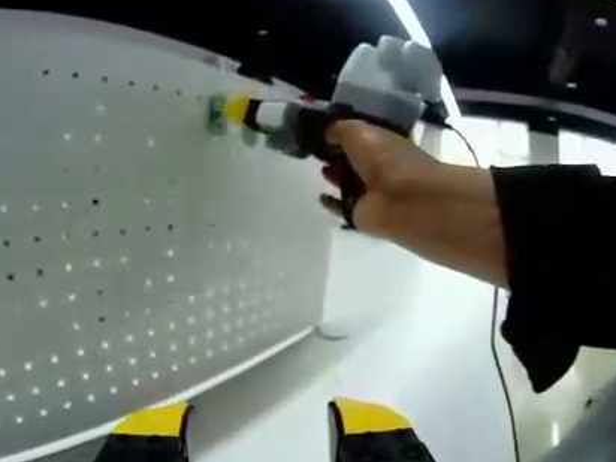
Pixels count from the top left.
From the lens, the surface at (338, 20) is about 2836 mm away.
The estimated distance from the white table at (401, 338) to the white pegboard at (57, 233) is 543 mm.
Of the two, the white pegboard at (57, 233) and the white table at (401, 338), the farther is the white table.
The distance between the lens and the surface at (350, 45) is 3329 mm.
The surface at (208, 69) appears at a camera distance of 286 mm.
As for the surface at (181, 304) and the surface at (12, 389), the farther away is the surface at (181, 304).
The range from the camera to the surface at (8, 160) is 143 mm.
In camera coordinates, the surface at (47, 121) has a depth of 164 mm.
